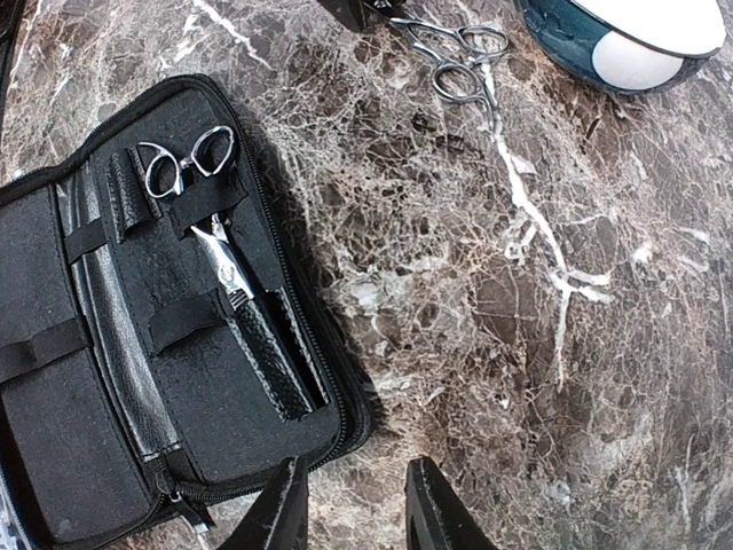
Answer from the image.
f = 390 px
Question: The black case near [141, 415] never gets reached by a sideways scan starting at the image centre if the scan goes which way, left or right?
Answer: Right.

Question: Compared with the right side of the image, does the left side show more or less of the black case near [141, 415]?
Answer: More.

